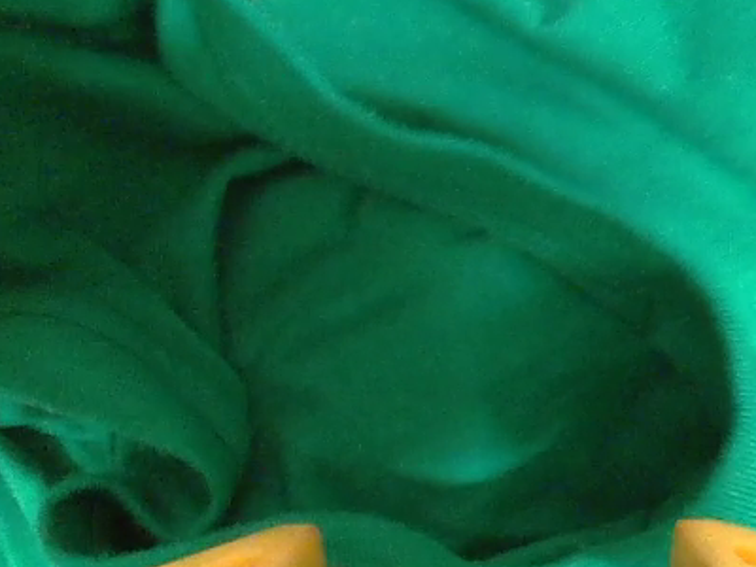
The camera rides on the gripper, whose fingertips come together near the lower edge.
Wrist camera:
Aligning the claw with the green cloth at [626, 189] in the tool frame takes 26 millimeters to the right and 26 millimeters up.
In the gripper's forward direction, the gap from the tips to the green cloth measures 69 millimeters.
